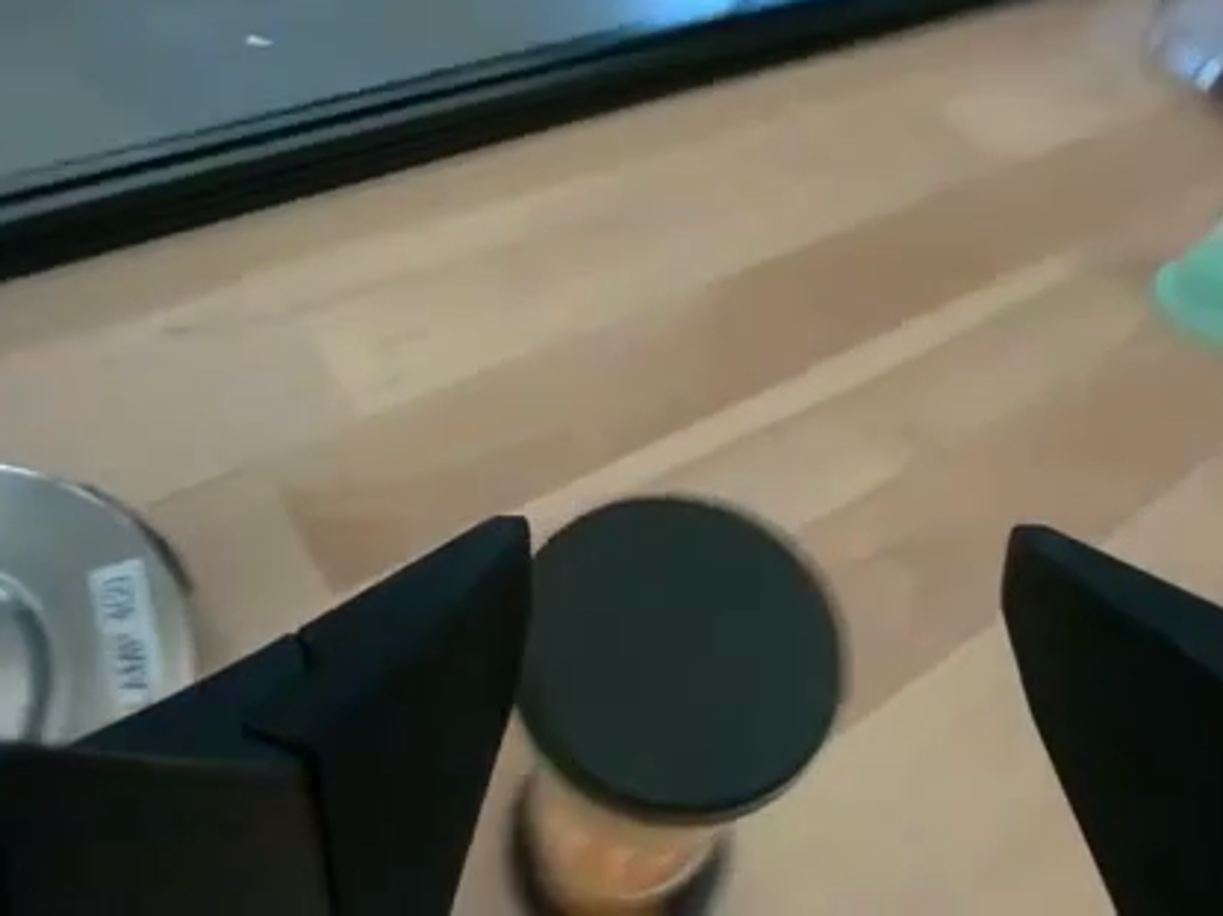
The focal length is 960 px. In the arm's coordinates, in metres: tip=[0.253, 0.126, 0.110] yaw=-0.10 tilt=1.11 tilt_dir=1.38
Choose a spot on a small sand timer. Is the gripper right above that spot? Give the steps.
Small sand timer: pixel (682, 664)
Spot straight below the gripper: (718, 663)
Offset right in the picture ≈ -0.005 m
Offset up in the picture ≈ 0.000 m
Picture right, in the arm's axes = (cos(yaw), sin(yaw)) = (cos(-0.10), sin(-0.10)) = (0.995, -0.100)
Picture up, in the arm's axes = (-sin(yaw), cos(yaw)) = (0.100, 0.995)
Move = offset right * picture right + offset up * picture up = -0.005 * (0.995, -0.100) + 0.000 * (0.100, 0.995) = (-0.005, 0.001) m
Target = tip + move = (0.253, 0.126) + (-0.005, 0.001) = (0.248, 0.127) m
Distance to move = sqrt((-0.005)^2 + 0.001^2) = 0.005 m
Lined up (within 0.02 m)? 0.005 < 0.02, so yes
